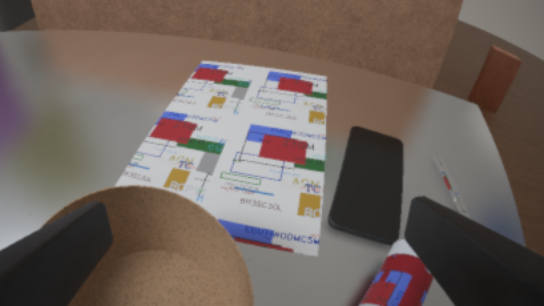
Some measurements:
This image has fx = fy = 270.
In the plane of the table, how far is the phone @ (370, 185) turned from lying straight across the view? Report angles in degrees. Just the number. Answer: 70
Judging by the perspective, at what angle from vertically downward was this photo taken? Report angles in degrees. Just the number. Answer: 43
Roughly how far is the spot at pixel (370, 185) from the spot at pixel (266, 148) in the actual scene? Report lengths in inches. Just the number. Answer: 4.7
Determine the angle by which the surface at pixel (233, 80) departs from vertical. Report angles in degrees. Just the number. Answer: 90
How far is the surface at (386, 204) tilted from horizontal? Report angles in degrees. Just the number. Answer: 0
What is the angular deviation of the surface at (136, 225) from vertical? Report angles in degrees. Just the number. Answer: 16
